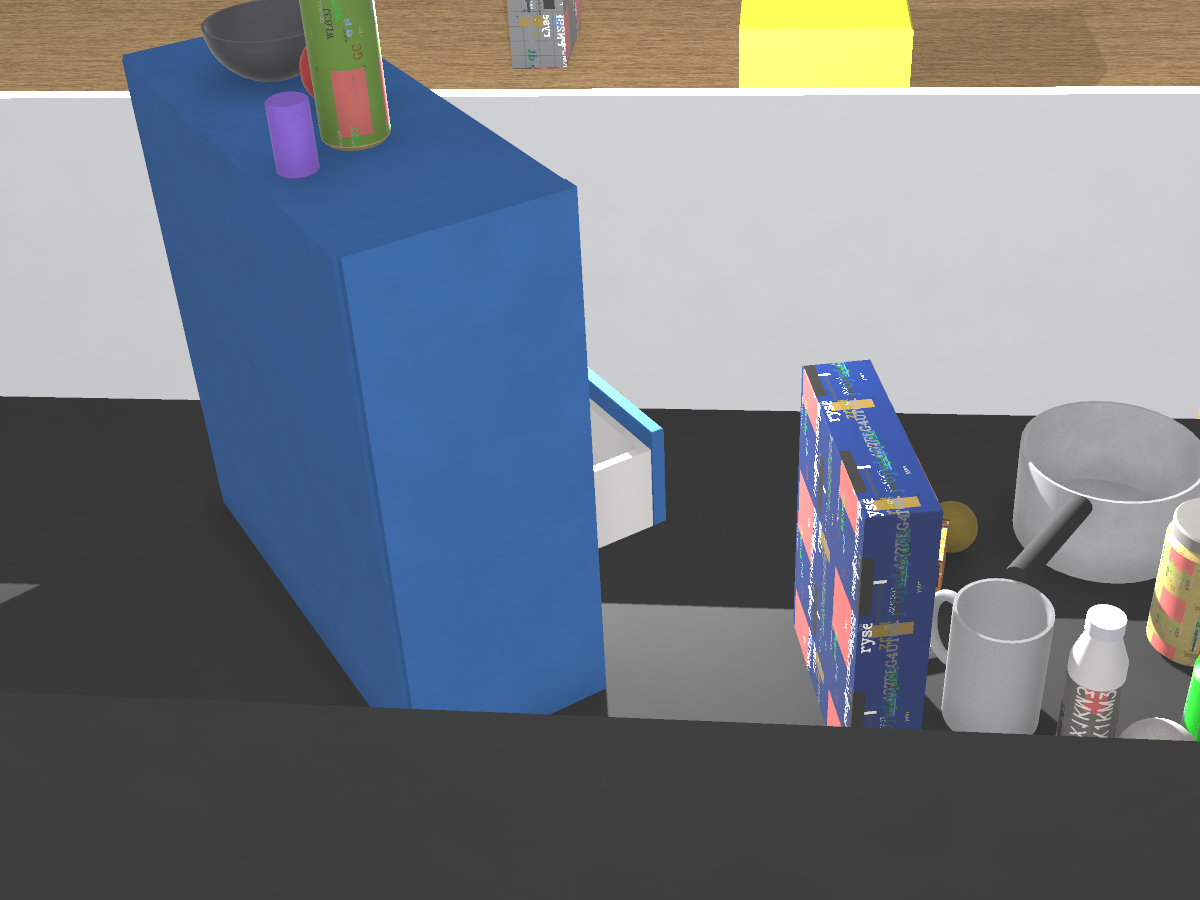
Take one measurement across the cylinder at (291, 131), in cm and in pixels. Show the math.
Actual size ≈ 6.1 cm
Opposite edges: (285, 92), (299, 178)
Size in pixels = sqrt((299 - 285)^2 + (178 - 92)^2) = 87 px
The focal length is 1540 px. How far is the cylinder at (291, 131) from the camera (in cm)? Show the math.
Depth = focal length * actual size / size in pixels = 1540 * 6.1 / 87 = 108.0 cm
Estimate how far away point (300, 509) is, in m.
1.324
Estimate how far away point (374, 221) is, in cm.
105.0
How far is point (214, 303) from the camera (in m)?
1.344
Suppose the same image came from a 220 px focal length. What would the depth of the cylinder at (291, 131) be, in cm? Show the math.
Depth = focal length * actual size / size in pixels = 220 * 6.1 / 87 = 15.4 cm
